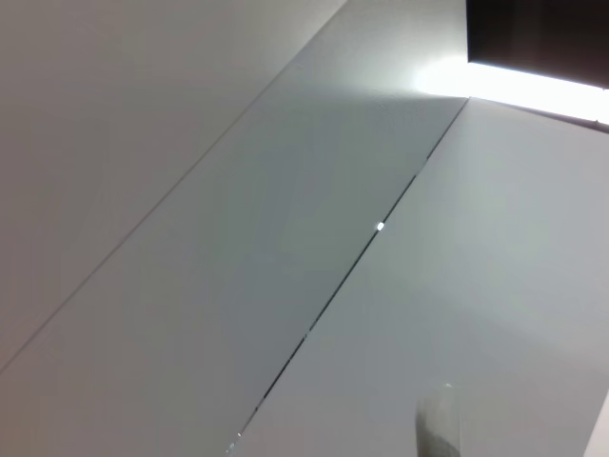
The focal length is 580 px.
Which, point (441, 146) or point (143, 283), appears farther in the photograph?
point (441, 146)

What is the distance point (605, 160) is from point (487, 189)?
218 mm

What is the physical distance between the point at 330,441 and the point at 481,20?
3.394 m

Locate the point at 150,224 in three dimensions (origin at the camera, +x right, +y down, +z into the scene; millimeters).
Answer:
(-142, -6, 561)

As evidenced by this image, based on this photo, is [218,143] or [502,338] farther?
[502,338]

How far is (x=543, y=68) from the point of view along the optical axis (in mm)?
3409

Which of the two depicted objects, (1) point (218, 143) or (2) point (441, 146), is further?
(2) point (441, 146)

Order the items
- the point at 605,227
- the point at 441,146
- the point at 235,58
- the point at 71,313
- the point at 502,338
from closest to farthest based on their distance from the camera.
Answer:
the point at 71,313 < the point at 235,58 < the point at 502,338 < the point at 605,227 < the point at 441,146

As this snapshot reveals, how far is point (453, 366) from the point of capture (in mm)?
832

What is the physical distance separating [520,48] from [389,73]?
296.2cm

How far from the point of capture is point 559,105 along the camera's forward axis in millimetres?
3268

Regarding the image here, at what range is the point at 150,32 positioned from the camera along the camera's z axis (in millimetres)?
498

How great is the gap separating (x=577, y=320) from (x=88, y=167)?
713 mm

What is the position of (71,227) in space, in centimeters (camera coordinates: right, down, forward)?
(-19.0, -0.3, 49.0)

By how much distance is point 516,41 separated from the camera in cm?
348.0

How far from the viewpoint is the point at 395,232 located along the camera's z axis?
3.334 ft

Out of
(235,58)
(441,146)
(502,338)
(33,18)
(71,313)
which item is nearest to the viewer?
(33,18)

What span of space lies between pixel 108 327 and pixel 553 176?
2.722 feet

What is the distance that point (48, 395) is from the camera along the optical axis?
52.1cm

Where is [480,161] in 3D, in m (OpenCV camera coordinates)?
(0.344, -0.132, 1.104)

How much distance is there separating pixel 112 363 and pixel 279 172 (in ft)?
0.964

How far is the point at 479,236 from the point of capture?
0.983 metres

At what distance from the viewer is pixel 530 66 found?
3.435m
